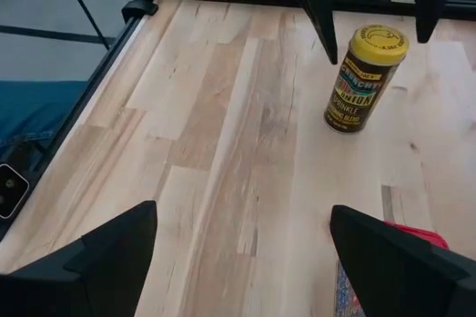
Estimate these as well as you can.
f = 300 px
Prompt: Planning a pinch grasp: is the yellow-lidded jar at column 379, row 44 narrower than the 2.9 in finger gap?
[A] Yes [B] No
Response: [A]

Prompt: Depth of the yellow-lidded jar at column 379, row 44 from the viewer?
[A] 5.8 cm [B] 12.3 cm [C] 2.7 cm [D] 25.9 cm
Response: [D]

